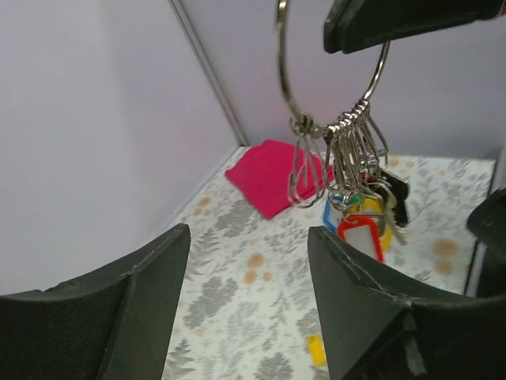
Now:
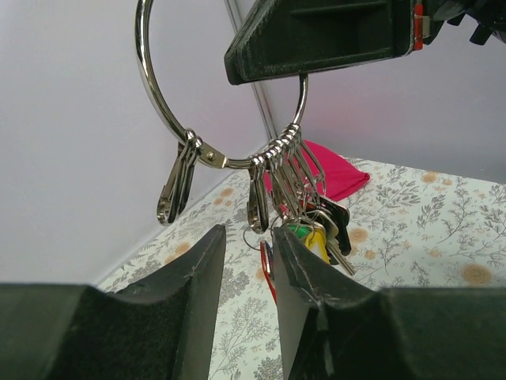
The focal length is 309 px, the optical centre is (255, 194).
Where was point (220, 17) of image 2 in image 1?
[174, 31]
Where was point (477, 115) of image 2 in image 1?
[427, 99]
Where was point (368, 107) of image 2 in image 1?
[328, 102]
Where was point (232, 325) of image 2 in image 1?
[227, 332]
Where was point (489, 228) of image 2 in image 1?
[451, 203]
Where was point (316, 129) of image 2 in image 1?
[283, 128]
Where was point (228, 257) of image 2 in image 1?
[214, 266]
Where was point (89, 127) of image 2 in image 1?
[56, 158]
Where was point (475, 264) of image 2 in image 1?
[443, 238]
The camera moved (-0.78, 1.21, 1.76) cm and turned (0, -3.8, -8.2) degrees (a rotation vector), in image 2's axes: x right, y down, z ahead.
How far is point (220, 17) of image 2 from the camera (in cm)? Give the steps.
In image 1: (174, 31)
Lens distortion: small
Corrected for the turn = (174, 31) rotated by (0, 3.8, 8.2) degrees = (219, 25)
Parallax in y = 25 - 17 = 8 px, too small to triangulate
Depth ~ 83.2 cm
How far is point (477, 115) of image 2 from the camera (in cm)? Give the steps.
In image 1: (427, 99)
Lens distortion: small
Corrected for the turn = (427, 99) rotated by (0, 3.8, 8.2) degrees = (467, 123)
Parallax in x = 467 - 477 = -10 px
Pixels from centre = 467 - 255 = 212 px
Depth = (focal length * move right - pixels from centre * move ahead) / parallax = (309 * (-0.78) - 212 * 1.76) / (-10) = (-241.02 - 373.12) / (-10) = -614.14 / (-10) = 61.4 cm
